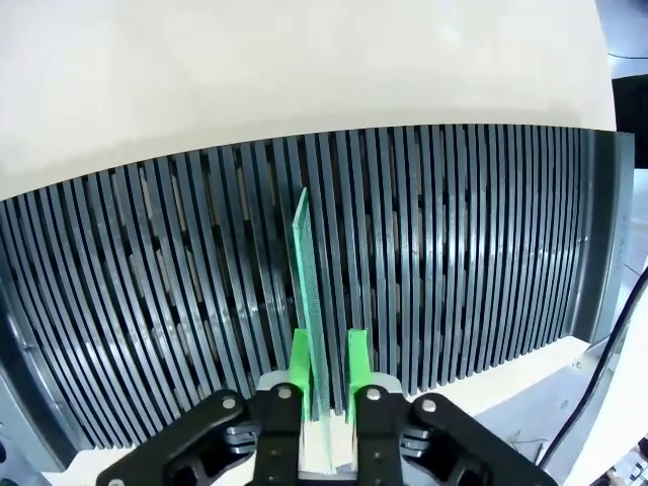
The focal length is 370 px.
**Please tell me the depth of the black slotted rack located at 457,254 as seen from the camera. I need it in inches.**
8.5 in, roughly.

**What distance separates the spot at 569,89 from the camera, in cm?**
The camera is 22.2 cm from the spot at 569,89.

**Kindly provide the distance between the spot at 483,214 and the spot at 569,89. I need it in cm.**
It's about 14.5 cm.

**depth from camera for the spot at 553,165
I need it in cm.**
Roughly 21.3 cm.

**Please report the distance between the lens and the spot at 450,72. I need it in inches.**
Roughly 7.9 in.

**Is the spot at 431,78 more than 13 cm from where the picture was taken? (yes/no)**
yes

